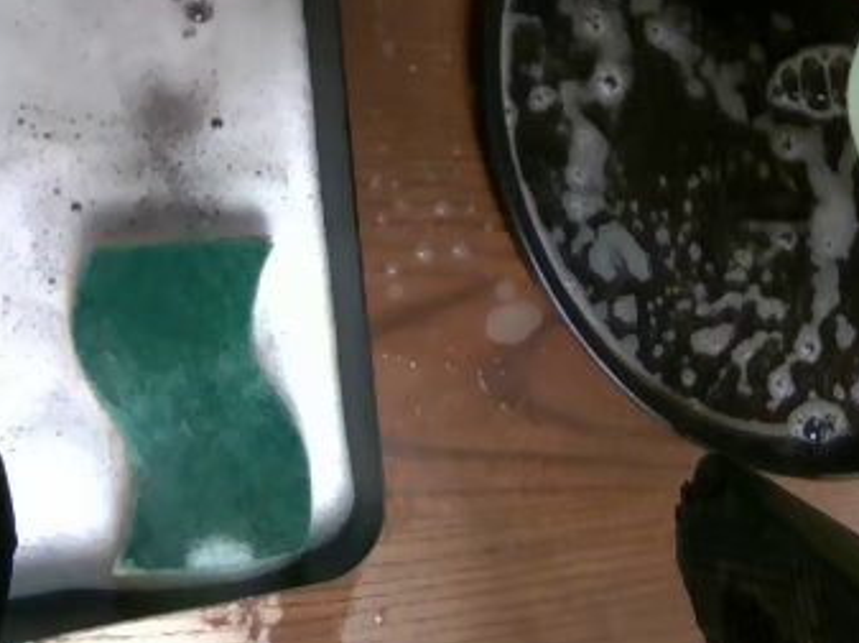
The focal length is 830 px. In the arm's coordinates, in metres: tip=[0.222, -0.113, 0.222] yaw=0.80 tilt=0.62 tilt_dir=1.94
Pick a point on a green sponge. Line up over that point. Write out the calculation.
Green sponge: pixel (169, 292)
Spot straight below the gripper: (180, 352)
Offset right in the image ≈ -0.005 m
Offset up in the image ≈ 0.021 m
Image right, in the arm's axes = (cos(yaw), sin(yaw)) = (cos(0.80), sin(0.80)) = (0.697, 0.717)
Image up, in the arm's axes = (-sin(yaw), cos(yaw)) = (-0.717, 0.697)
Move = offset right · image right + offset up · image up = -0.005 · (0.697, 0.717) + 0.021 · (-0.717, 0.697) = (-0.019, 0.011) m
Goal = tip + move = (0.222, -0.113) + (-0.019, 0.011) = (0.203, -0.102) m
Distance to move = √((-0.019)² + 0.011²) = 0.022 m
Lined up before the move (within 0.02 m)? 0.022 ≥ 0.02, so no
